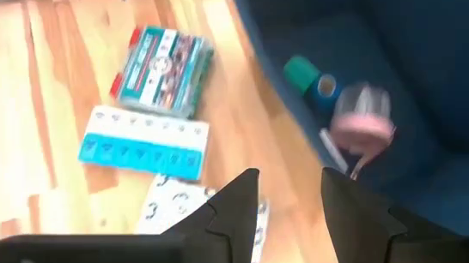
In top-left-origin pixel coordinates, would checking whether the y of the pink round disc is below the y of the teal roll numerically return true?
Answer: no
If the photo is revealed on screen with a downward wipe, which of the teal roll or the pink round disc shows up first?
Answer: the teal roll
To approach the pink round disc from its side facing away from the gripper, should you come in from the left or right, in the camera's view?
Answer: right
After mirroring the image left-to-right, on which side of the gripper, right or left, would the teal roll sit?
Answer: left
